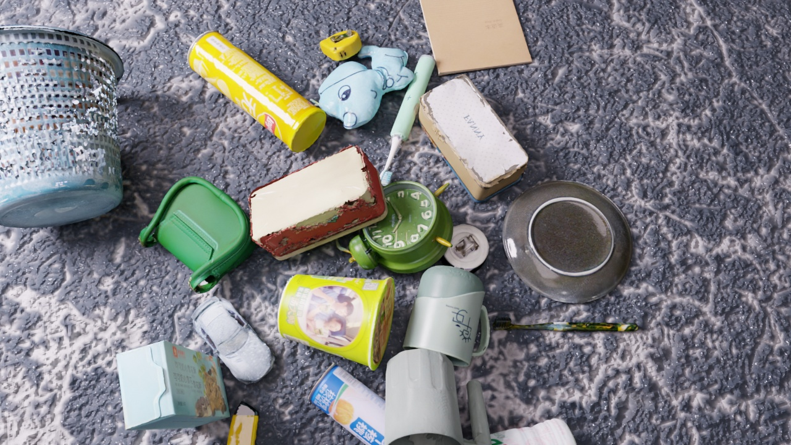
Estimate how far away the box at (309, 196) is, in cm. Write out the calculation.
Edge pixels: (251, 234), (380, 181)
Physical size across the line of sight: about 17.7 cm
Size in the image = sqrt((380 - 251)^2 + (234 - 181)^2) = 139 px
Focal length: about 570 px
Distance = focal length * physical size / size in the image = 570 * 17.7 / 139 = 72.6 cm
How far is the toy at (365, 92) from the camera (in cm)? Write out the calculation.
Edge pixels: (330, 116), (400, 49)
Physical size across the line of sight: about 14.3 cm
Size in the image = sqrt((400 - 330)^2 + (116 - 49)^2) = 97 px
Distance = focal length * physical size / size in the image = 570 * 14.3 / 97 = 84.0 cm
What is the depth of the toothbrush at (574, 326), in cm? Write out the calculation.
Edge pixels: (493, 323), (638, 327)
Physical size across the line of sight: about 18.6 cm
Size in the image = sqrt((638 - 493)^2 + (327 - 323)^2) = 145 px
Distance = focal length * physical size / size in the image = 570 * 18.6 / 145 = 73.1 cm
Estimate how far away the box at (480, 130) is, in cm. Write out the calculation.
Edge pixels: (435, 87), (507, 187)
Physical size across the line of sight: about 17.3 cm
Size in the image = sqrt((507 - 435)^2 + (187 - 87)^2) = 123 px
Distance = focal length * physical size / size in the image = 570 * 17.3 / 123 = 80.2 cm
